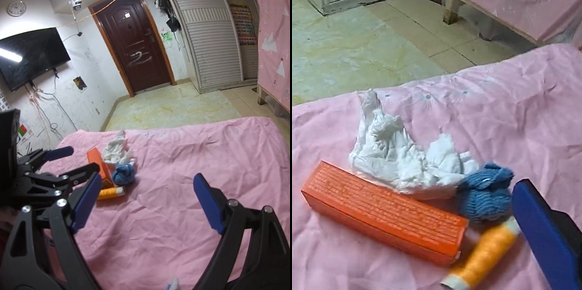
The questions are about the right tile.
[INFO] depth offset the crumpled white tissue at [400, 153] relative to the orange box at [383, 213]: 3.1 cm
[INFO] depth offset the point at [454, 141] relative to the orange spool at [483, 257]: 6.0 cm
[INFO] depth offset the point at [372, 28] relative to the point at [512, 162]: 142.8 cm
[INFO] the point at [454, 141]–the blue knitted wad at [487, 193] distance: 5.8 cm
[INFO] the blue knitted wad at [487, 193] z distance from camera: 15.8 cm
[INFO] true distance the orange spool at [483, 257] to the orange box at [383, 213]: 6.1 cm
